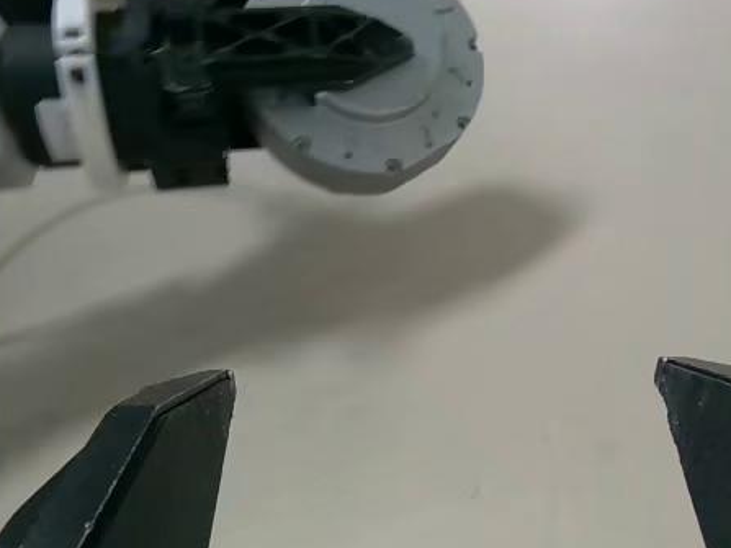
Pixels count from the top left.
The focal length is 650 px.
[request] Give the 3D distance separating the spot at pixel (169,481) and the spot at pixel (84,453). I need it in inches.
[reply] Best guess: 0.4 in.
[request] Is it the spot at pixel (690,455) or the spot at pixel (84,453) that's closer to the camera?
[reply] Should be the spot at pixel (84,453).
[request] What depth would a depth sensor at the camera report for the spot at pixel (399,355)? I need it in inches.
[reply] 10.0 in from the camera.
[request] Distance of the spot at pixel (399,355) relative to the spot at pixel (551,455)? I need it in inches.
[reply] I'd say 2.9 in.
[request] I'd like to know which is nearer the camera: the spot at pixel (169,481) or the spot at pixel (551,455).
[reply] The spot at pixel (169,481), it seems.
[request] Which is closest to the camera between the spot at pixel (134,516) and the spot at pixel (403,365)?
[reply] It looks like the spot at pixel (134,516) is nearer.
